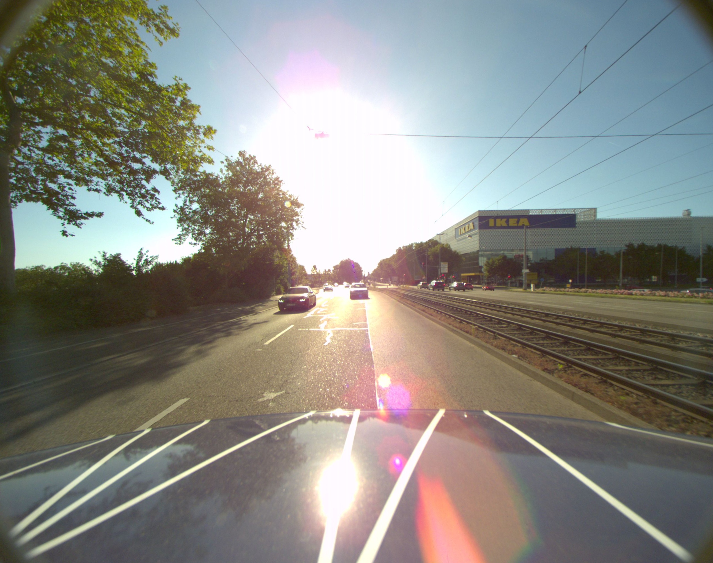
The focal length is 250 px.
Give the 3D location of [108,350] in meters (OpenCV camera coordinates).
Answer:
(-6.87, 1.83, 6.90)

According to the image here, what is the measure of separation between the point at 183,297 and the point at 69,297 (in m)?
5.38

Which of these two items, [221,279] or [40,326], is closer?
[40,326]

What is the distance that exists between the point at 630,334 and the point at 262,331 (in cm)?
1230

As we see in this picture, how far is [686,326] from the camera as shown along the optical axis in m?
8.92

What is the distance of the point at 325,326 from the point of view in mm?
9521

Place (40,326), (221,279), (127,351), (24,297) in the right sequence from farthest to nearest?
1. (221,279)
2. (24,297)
3. (40,326)
4. (127,351)

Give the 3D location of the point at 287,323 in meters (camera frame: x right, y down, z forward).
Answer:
(-3.01, 1.70, 10.74)

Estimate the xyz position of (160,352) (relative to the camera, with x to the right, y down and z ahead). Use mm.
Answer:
(-5394, 1854, 6854)

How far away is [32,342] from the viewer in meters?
7.59

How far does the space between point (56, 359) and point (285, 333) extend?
5487mm

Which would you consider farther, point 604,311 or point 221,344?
point 604,311

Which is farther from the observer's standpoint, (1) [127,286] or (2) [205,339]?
(1) [127,286]

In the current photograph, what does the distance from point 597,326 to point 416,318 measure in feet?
21.0

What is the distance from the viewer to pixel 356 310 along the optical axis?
47.7 feet

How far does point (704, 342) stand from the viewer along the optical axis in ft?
21.8

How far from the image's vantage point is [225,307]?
1866 cm

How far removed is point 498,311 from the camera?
13.0 m

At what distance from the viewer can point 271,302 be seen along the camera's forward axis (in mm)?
22101

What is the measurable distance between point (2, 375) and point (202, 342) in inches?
140

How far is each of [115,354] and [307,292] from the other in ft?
36.2

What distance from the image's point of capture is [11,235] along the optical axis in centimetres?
803

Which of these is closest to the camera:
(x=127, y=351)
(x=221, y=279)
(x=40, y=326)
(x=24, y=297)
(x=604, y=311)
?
(x=127, y=351)
